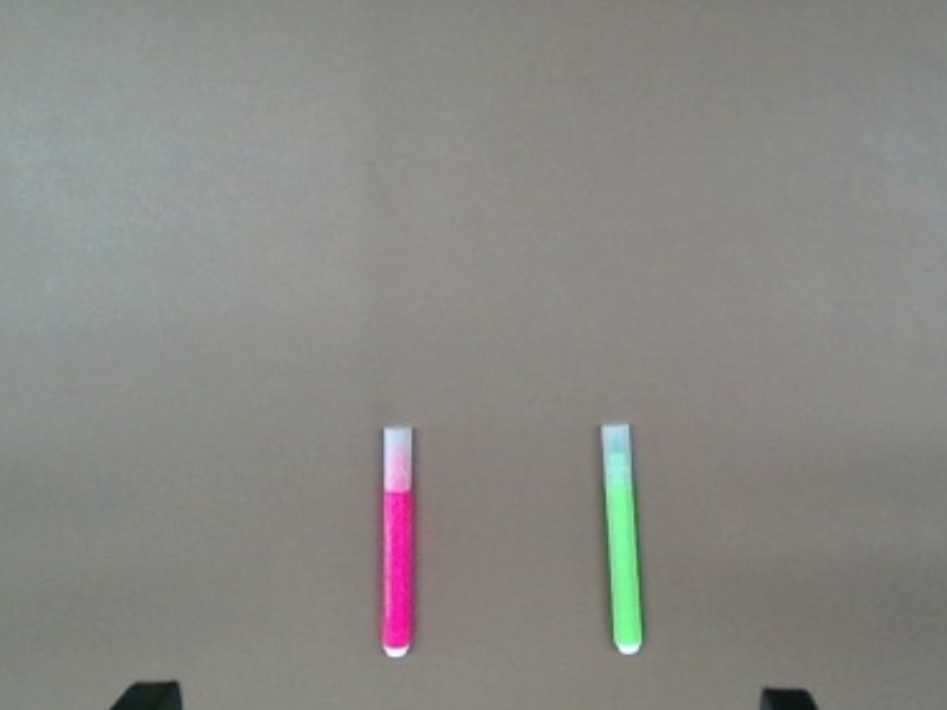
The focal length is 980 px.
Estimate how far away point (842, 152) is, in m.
0.548
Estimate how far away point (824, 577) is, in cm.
56.5
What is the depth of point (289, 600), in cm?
56.8
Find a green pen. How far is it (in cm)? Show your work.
Position in the image: (617, 435)
Opposite edges: (614, 425), (629, 652)
Span in pixels = √((629 − 614)² + (652 − 425)²) = 227 px
True span ≈ 13.2 cm
Depth = focal length × true span / span in pixels = 980 × 13.2 / 227 = 57.0 cm
